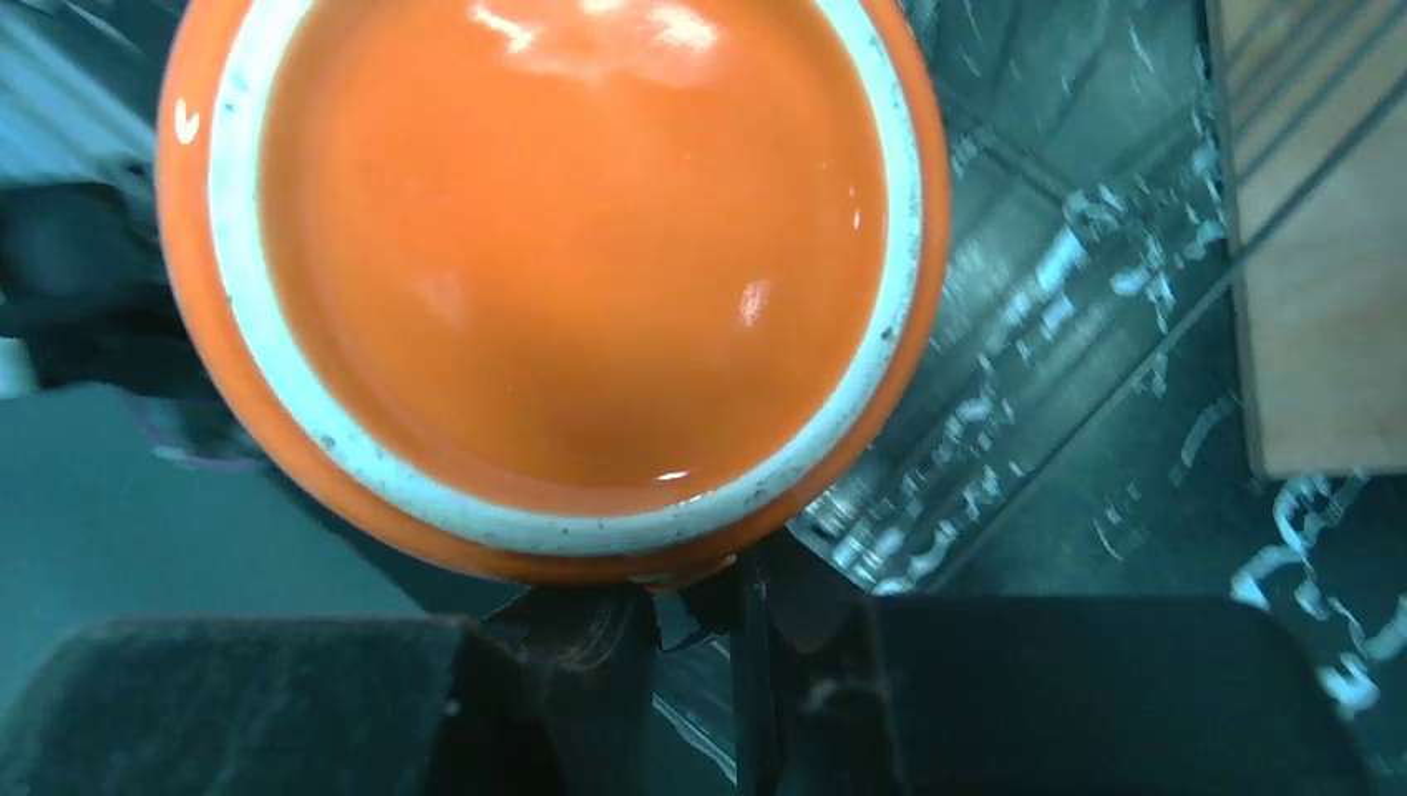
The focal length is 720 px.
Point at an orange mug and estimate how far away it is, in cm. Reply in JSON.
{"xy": [555, 223], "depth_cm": 10.1}
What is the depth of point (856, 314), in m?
0.10
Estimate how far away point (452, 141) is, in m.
0.10
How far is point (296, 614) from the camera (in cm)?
44.5
